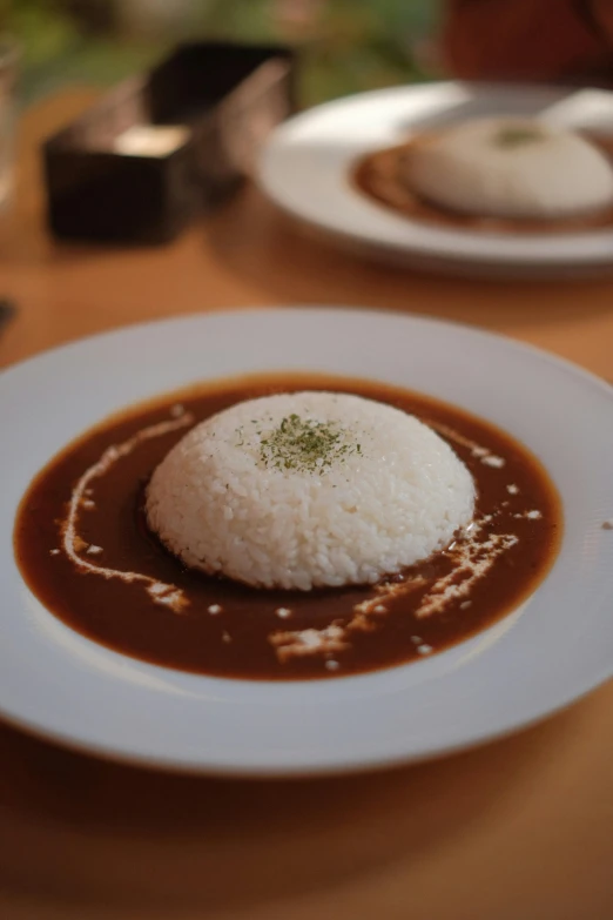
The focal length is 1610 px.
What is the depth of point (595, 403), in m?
0.660
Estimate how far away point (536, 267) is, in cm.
82.5
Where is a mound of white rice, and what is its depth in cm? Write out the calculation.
Position in the image: (309, 491)
Endpoints: (147, 498), (473, 487)
Size in pixels = √((473 - 147)² + (498 - 487)²) = 326 px
True size ≈ 12.0 cm
Depth = focal length × true size / size in pixels = 1610 × 12.0 / 326 = 59.3 cm
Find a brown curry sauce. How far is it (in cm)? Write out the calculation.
Position in the image: (244, 604)
Endpoints: (19, 557), (554, 548)
Size in pixels = √((554 - 19)² + (557 - 548)²) = 535 px
True size ≈ 19.0 cm
Depth = focal length × true size / size in pixels = 1610 × 19.0 / 535 = 57.2 cm
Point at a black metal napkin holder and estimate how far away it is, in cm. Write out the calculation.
Position in the image: (166, 143)
Endpoints: (48, 221), (292, 56)
Size in pixels = √((292 - 48)² + (221 - 56)²) = 295 px
True size ≈ 17.6 cm
Depth = focal length × true size / size in pixels = 1610 × 17.6 / 295 = 96.1 cm
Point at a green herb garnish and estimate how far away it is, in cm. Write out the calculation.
Position in the image: (305, 445)
Endpoints: (260, 447), (359, 444)
Size in pixels = √((359 - 260)² + (447 - 444)²) = 99 px
True size ≈ 3.8 cm
Depth = focal length × true size / size in pixels = 1610 × 3.8 / 99 = 61.8 cm
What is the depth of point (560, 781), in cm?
52.3
